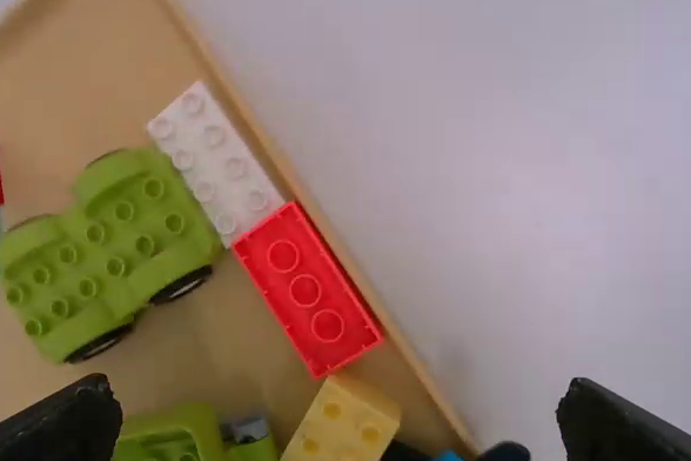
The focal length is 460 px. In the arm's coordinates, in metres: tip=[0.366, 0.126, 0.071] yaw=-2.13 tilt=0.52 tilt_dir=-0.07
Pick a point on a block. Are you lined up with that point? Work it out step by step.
Block: at (192, 131)
Going straight down, the gripper lands at: (395, 323)
Offset right in the image: about -0.083 m
Offset up in the image: about 0.079 m
Image right, in the arm's axes = (cos(yaw), sin(yaw)) = (cos(-2.13), sin(-2.13)) = (-0.531, -0.848)
Image up, in the arm's axes = (-sin(yaw), cos(yaw)) = (0.848, -0.531)
Move = offset right * image right + offset up * image up = -0.083 * (-0.531, -0.848) + 0.079 * (0.848, -0.531) = (0.111, 0.028) m
Target = tip + move = (0.366, 0.126) + (0.111, 0.028) = (0.477, 0.154) m
Length of the move = sqrt(0.111^2 + 0.028^2) = 0.114 m
Lined up (within 0.02 m)? 0.114 >= 0.02, so no
